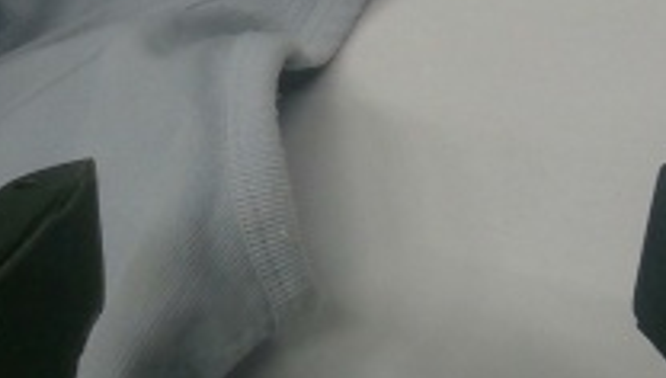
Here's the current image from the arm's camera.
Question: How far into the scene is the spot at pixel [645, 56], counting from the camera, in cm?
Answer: 22.3 cm

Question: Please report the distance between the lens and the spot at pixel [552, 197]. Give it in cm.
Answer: 19.5 cm

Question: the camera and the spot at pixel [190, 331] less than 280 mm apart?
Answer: yes

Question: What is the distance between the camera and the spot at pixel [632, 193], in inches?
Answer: 7.6 in

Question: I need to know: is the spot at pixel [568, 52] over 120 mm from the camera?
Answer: yes

